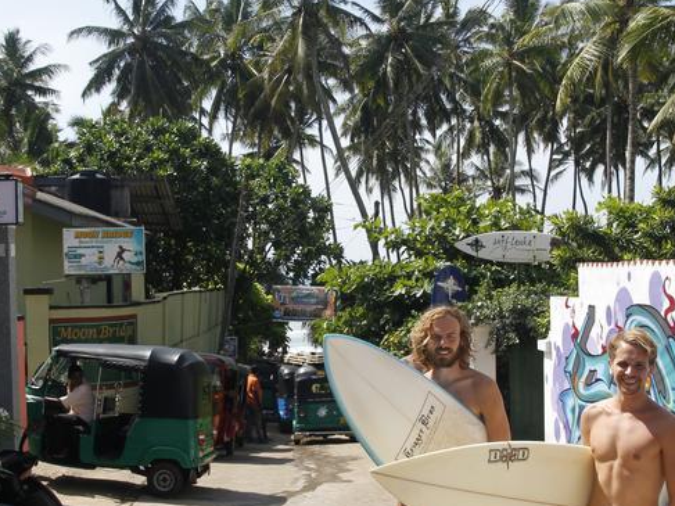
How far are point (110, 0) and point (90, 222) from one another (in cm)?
2234

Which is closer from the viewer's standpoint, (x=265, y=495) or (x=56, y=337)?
(x=265, y=495)

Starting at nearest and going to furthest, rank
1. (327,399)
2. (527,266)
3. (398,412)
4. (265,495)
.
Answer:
(398,412) < (265,495) < (527,266) < (327,399)

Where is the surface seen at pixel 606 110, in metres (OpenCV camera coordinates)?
(11.21, -5.93, 47.62)

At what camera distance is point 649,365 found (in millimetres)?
4520

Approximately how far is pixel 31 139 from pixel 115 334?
28.9m

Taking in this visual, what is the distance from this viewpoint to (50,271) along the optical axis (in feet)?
87.7

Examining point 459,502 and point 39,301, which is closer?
point 459,502

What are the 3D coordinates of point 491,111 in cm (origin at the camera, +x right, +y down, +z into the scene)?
(642, -588, 4769)

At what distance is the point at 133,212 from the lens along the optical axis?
108 ft

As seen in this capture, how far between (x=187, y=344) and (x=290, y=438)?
22.3ft

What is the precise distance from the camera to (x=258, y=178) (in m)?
35.9

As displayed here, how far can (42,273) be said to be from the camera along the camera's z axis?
1030 inches

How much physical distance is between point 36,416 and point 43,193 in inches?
446

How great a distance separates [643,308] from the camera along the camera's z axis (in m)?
8.53

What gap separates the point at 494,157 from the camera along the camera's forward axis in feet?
195

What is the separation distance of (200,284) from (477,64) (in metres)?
16.0

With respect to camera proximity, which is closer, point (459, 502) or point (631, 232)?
point (459, 502)

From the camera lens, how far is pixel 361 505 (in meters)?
13.3

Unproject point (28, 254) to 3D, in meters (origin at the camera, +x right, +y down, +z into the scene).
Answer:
(-6.79, 0.04, 25.05)

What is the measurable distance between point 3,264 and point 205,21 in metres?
37.9

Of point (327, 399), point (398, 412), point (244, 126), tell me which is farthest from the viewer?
point (244, 126)

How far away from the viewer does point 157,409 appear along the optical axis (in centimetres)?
1416
